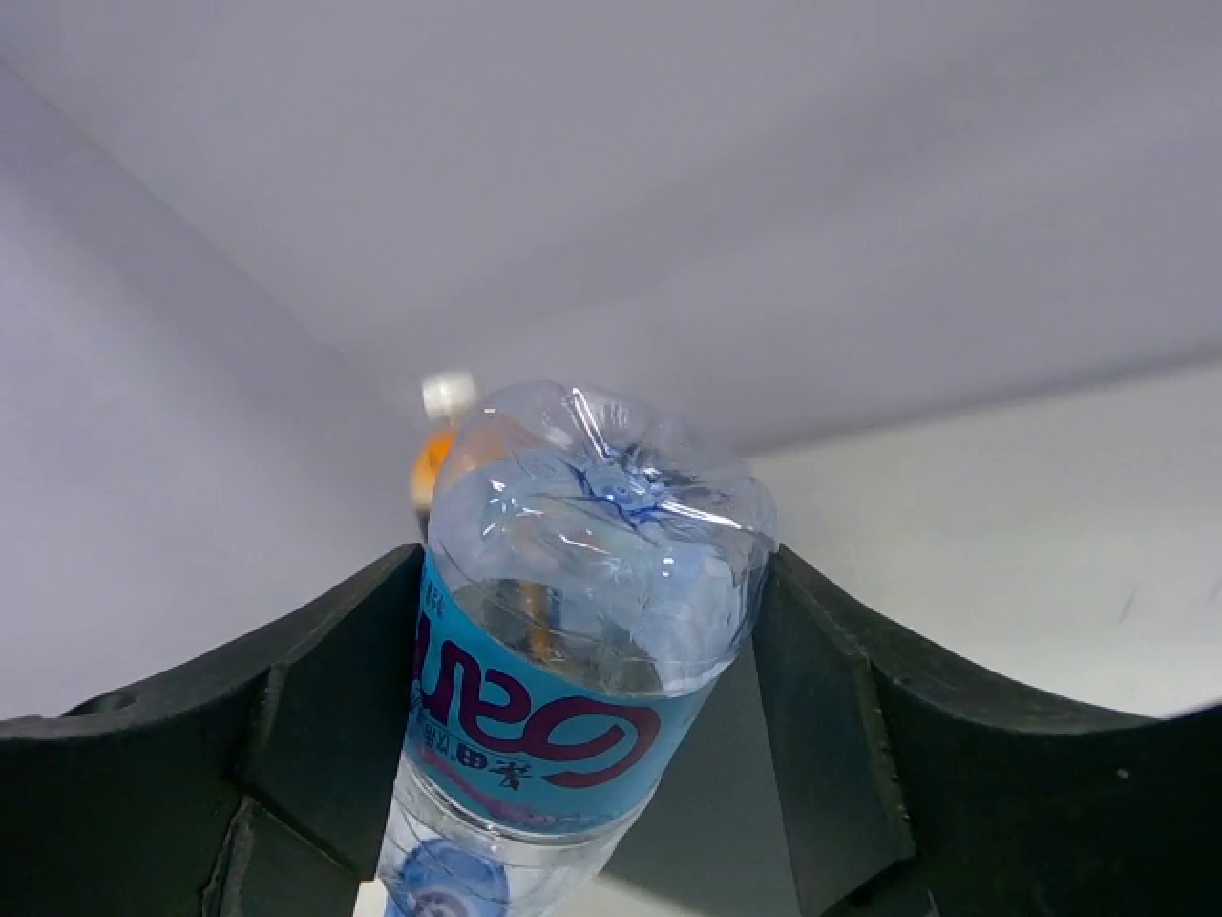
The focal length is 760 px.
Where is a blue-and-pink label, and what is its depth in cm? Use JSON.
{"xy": [537, 753], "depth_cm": 12.1}
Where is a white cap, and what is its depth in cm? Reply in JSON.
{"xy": [447, 392], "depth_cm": 39.8}
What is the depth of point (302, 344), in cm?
80.4
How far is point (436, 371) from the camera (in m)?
0.82
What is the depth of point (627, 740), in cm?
12.2
